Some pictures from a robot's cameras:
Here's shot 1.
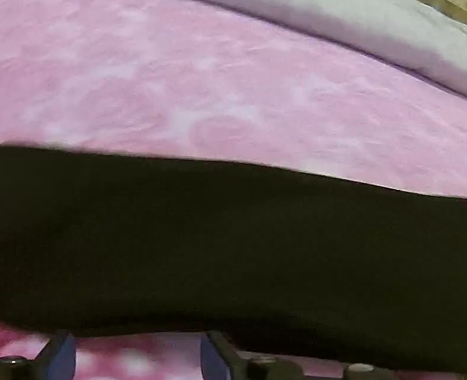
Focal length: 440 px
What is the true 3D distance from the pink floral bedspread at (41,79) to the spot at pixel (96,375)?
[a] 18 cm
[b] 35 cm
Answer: b
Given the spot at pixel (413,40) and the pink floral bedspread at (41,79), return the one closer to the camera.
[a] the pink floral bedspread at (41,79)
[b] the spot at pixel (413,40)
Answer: a
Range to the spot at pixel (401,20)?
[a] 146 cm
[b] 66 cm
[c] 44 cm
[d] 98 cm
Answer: d
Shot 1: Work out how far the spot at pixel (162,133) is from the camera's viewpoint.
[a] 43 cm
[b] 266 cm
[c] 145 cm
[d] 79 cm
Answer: a
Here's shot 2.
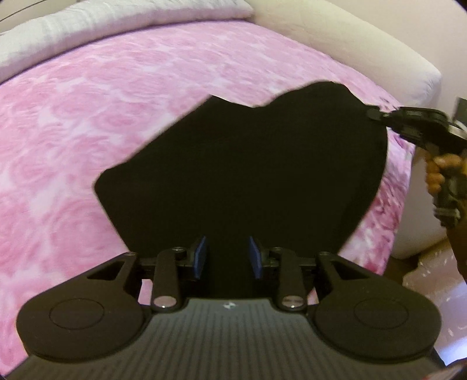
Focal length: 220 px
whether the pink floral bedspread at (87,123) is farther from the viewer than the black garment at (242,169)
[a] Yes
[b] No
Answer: a
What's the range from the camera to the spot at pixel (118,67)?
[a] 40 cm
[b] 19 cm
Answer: a
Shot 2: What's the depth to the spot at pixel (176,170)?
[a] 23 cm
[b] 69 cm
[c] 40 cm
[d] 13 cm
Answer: a
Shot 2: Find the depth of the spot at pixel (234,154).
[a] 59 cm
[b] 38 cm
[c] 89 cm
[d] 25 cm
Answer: d
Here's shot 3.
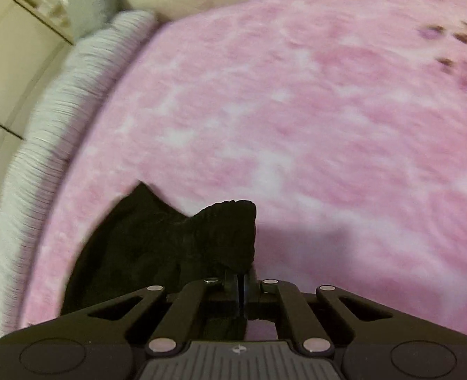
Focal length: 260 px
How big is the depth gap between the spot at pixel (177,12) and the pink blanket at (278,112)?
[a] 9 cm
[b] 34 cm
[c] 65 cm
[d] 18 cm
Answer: b
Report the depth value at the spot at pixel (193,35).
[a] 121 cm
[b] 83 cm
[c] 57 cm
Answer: c
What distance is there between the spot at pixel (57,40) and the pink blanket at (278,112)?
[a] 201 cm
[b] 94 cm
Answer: a
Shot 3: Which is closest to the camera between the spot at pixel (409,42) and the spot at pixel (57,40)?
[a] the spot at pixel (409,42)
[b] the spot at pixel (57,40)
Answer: a
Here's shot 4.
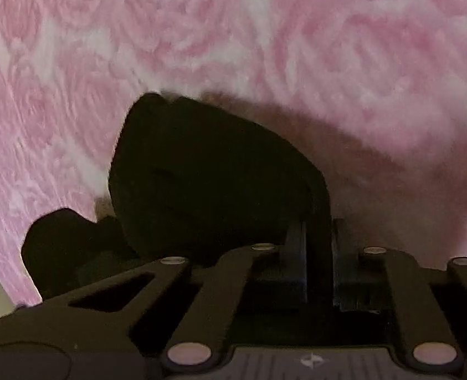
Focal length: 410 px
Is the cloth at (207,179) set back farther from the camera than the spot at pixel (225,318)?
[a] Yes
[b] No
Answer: a
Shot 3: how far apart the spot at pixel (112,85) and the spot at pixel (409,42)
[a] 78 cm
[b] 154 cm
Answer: a
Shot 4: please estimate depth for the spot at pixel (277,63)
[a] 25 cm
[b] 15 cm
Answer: b
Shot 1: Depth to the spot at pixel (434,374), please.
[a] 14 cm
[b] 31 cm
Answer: b
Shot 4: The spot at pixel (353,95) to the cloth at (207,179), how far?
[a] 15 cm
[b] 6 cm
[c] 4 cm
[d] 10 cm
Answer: b
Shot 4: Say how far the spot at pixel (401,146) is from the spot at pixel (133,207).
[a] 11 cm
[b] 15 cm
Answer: a
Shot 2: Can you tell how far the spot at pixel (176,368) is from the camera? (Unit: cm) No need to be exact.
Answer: 4 cm
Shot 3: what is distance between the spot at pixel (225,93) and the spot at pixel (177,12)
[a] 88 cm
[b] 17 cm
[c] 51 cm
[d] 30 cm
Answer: c
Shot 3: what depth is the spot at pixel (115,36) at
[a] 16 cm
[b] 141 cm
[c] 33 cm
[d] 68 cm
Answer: d
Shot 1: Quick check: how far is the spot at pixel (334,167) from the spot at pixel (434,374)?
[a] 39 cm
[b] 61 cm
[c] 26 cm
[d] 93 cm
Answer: c
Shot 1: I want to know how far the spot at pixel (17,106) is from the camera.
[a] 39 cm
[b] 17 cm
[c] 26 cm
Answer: a
